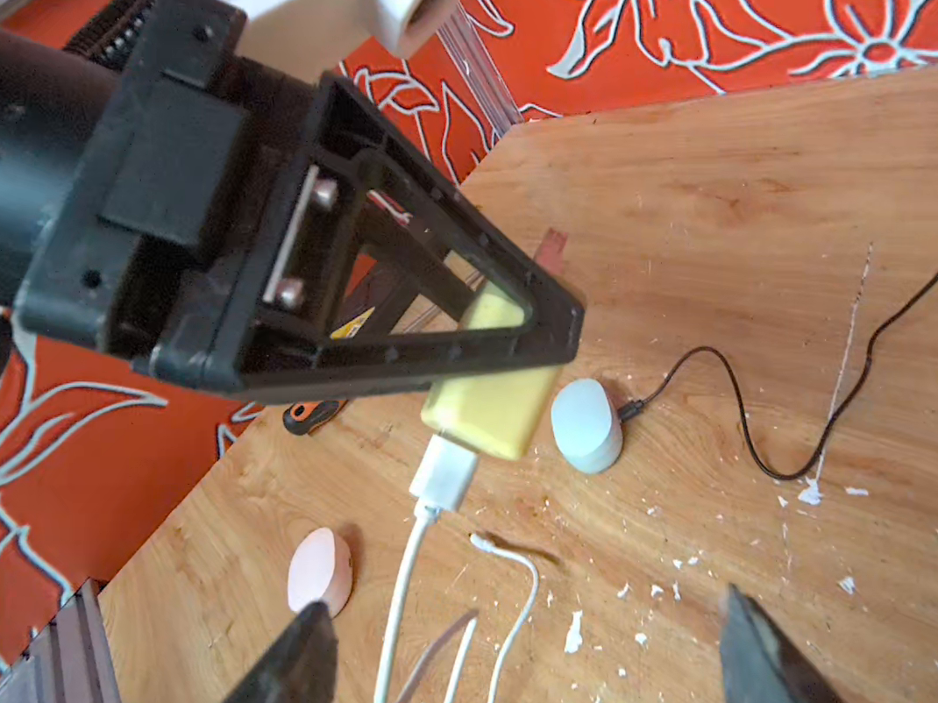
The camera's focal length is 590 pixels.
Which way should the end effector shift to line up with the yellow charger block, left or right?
left
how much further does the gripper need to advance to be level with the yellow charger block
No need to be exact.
6 centimetres
